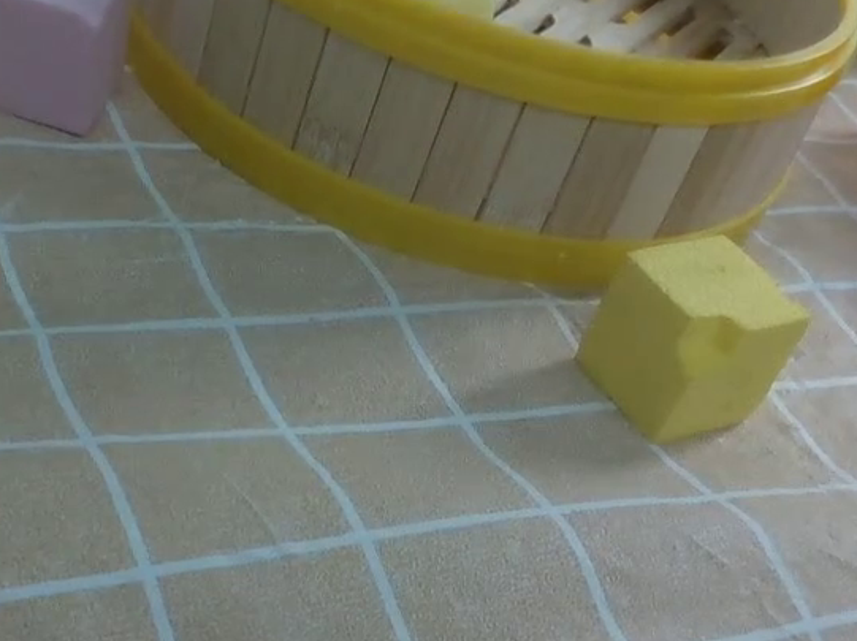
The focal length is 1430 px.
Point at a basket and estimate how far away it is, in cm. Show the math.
Position in the image: (564, 135)
Endpoints: (143, 88), (830, 88)
Size in pixels = 830 - 143 = 687 px
Actual size ≈ 18.4 cm
Depth = focal length * actual size / size in pixels = 1430 * 18.4 / 687 = 38.3 cm
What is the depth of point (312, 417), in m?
0.320
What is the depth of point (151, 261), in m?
0.347
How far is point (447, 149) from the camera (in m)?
0.358
